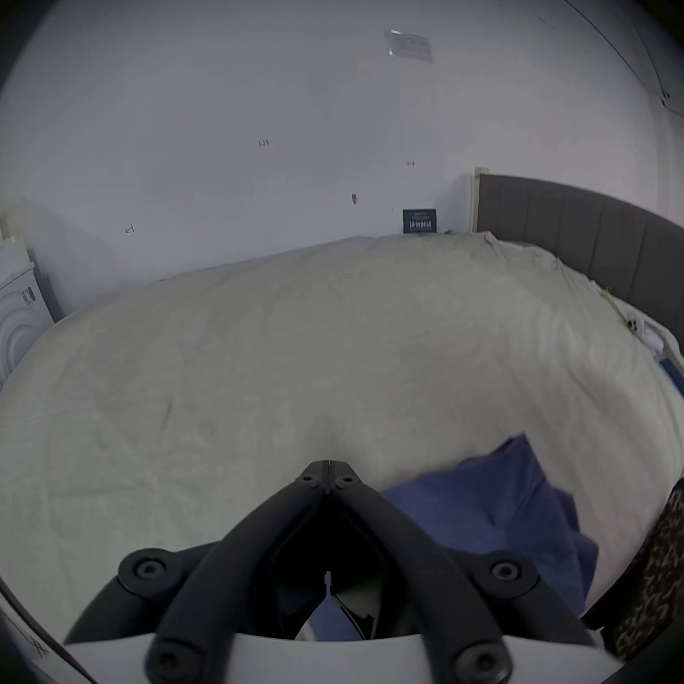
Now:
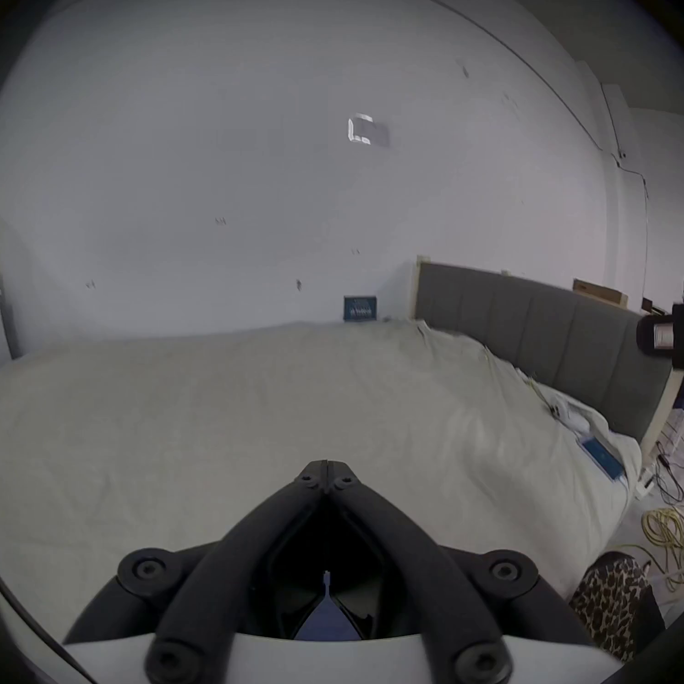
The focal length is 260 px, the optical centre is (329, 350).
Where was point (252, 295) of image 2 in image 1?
[305, 213]
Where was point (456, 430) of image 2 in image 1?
[548, 331]
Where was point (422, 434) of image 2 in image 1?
[516, 332]
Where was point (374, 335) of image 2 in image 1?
[441, 247]
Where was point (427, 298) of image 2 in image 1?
[490, 210]
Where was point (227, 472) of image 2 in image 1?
[316, 374]
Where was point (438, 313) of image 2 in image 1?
[503, 225]
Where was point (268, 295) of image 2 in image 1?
[323, 211]
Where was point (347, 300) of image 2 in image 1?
[406, 213]
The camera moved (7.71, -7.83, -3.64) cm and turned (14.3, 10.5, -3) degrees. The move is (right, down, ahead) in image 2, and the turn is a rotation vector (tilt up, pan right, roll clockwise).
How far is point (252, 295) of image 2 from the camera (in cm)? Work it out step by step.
Same point in image 1: (305, 213)
Lens distortion: too large to triangulate
Estimated depth ≈ 109.6 cm
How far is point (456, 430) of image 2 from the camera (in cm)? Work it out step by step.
Same point in image 1: (548, 331)
Lens distortion: too large to triangulate
Estimated depth ≈ 48.1 cm
